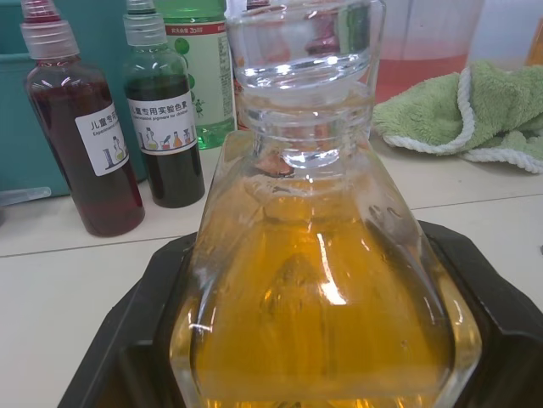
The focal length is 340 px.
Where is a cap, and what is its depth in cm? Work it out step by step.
Position in the image: (47, 34)
Edge pixels: (23, 35), (66, 21)
Size in pixels = sqrt((66 - 23)^2 + (35 - 21)^2) = 45 px
Physical size ≈ 2.1 cm
Depth = focal length * physical size / size in pixels = 340 * 2.1 / 45 = 15.9 cm
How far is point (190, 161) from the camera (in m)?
0.227
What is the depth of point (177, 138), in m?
0.213
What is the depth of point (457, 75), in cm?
28.7
